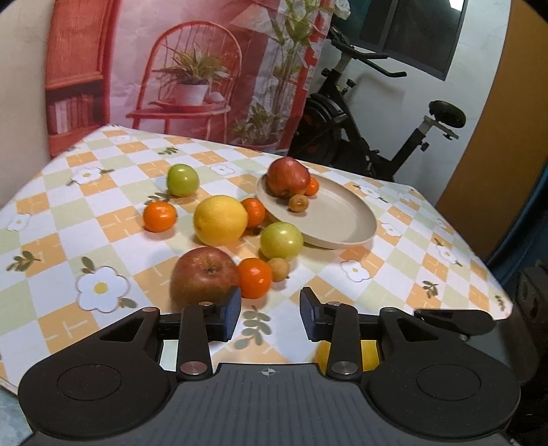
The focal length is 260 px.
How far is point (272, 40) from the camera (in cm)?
89.2
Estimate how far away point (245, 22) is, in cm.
74.8
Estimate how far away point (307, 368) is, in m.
0.062
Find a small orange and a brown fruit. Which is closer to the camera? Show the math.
Small orange: pixel (256, 273), depth ≈ 23.3 cm
Brown fruit: pixel (206, 271), depth ≈ 18.9 cm
Comparison: 18.9 < 23.3
Answer: brown fruit
